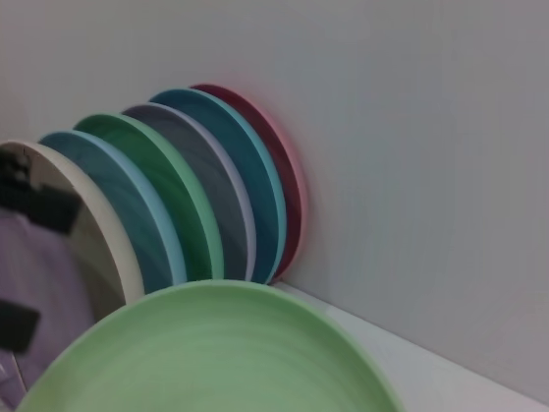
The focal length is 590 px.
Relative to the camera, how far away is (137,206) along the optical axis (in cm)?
38.3

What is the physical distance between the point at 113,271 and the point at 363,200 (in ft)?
0.68

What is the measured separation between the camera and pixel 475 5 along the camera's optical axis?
0.36m

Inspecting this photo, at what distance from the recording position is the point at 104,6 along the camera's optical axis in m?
0.59

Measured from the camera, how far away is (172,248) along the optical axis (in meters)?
0.39

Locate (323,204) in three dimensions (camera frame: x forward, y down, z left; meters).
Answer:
(0.500, -0.002, -0.041)

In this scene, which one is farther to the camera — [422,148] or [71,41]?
[71,41]

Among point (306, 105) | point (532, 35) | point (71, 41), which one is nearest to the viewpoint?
point (532, 35)

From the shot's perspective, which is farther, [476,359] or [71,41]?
[71,41]

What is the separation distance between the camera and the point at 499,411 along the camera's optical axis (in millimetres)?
430

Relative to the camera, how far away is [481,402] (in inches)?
17.26

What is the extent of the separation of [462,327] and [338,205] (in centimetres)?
13.5

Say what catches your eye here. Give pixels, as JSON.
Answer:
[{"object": "plate", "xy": [226, 370]}]

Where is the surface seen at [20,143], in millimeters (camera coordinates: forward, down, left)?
(389, -41, 164)

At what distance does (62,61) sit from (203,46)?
236 millimetres

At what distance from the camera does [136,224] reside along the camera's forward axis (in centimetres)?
38.9

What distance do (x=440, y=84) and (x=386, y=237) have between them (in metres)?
0.13

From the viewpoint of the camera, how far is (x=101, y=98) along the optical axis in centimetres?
65.5
